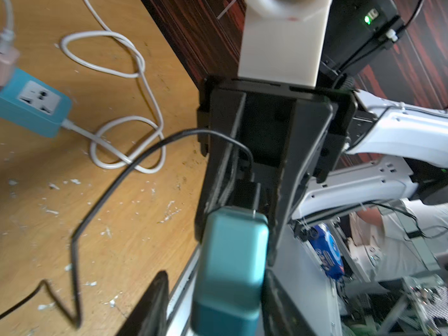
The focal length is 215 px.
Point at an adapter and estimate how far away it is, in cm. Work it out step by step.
Location: (231, 273)
Edges: (196, 273), (263, 281)
Apparent size = sqrt((263 - 196)^2 + (281 - 273)^2) = 67 px
Real size: about 2.5 cm
Depth = focal length * real size / apparent size = 215 * 2.5 / 67 = 8.0 cm
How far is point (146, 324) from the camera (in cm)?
7.3
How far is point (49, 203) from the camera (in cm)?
24.5
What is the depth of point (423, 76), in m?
0.530
